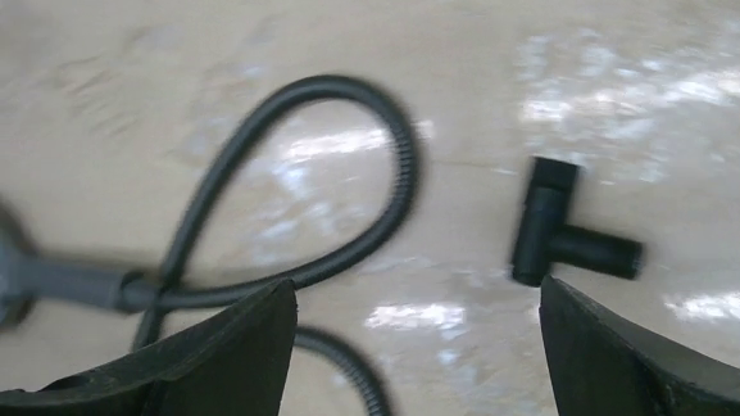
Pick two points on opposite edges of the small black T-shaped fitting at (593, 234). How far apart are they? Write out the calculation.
Actual span ~ 5.8 cm
Edges: (521, 218), (641, 245)
Span in pixels = sqrt((641 - 521)**2 + (245 - 218)**2) = 123 px
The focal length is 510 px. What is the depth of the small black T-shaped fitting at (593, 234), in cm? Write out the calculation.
Depth = focal length * actual span / span in pixels = 510 * 5.8 / 123 = 24.0 cm
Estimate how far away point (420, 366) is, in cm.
29.9
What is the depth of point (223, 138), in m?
0.324
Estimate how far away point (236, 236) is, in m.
0.330
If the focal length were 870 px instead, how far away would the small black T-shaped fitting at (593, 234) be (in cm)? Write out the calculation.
Depth = focal length * actual span / span in pixels = 870 * 5.8 / 123 = 41.0 cm
